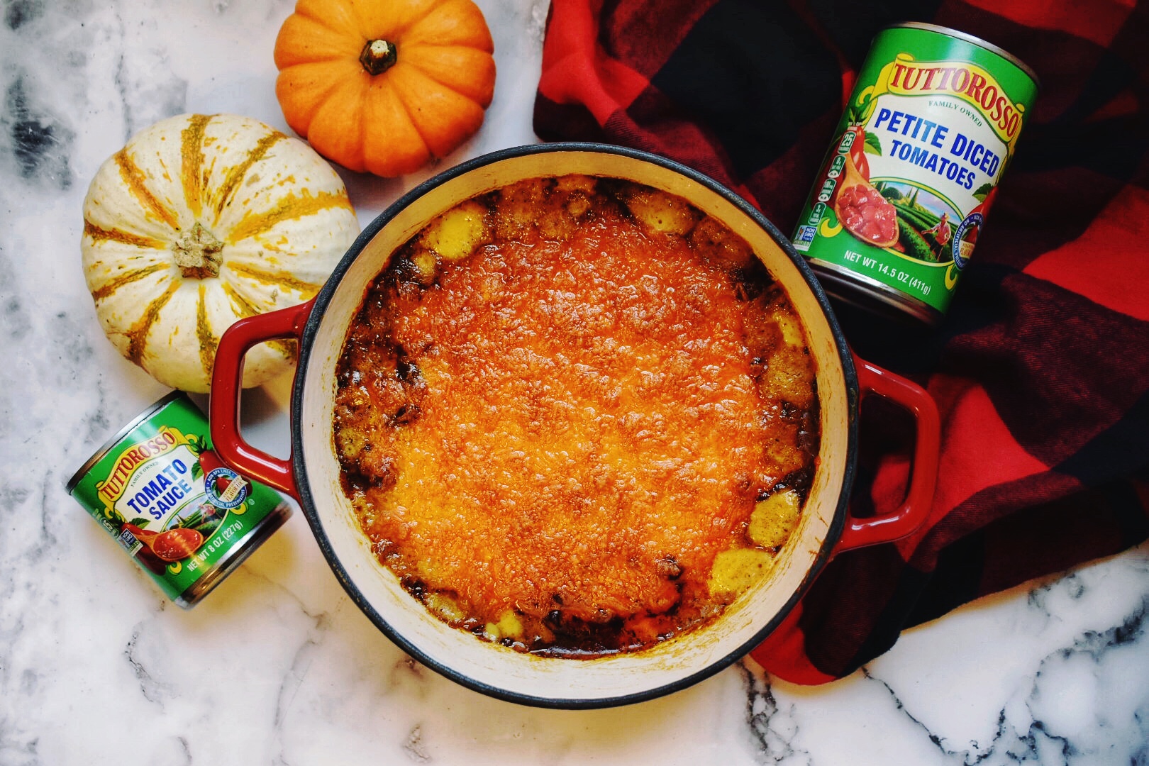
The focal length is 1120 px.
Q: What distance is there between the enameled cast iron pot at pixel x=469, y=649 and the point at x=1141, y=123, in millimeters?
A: 381 mm
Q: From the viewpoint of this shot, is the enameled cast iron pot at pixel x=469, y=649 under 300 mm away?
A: no
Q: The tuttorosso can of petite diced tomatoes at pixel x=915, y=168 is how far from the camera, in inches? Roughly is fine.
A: 18 in
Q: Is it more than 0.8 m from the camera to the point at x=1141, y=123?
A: no
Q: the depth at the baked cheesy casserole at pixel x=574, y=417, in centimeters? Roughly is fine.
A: 49 cm
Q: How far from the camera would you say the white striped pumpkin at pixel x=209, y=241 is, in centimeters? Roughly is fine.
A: 49 cm
